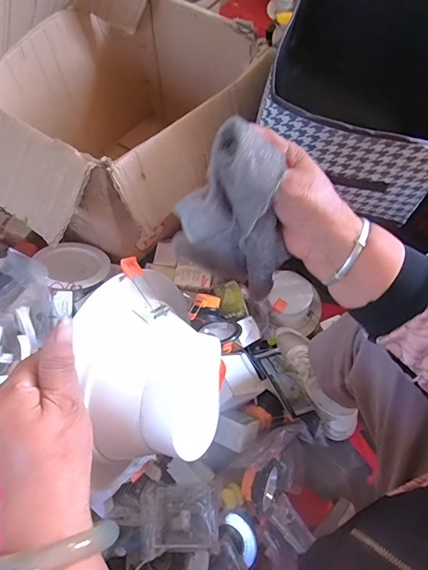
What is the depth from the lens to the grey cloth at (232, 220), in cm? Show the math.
Opposite edges: (277, 149), (208, 272)
Actual size across the view: about 11.5 cm
Apparent size = sqrt((277 - 208)^2 + (272 - 149)^2) = 141 px
Focal length: about 410 px
Distance from the camera = focal length * actual size / apparent size = 410 * 11.5 / 141 = 33.4 cm
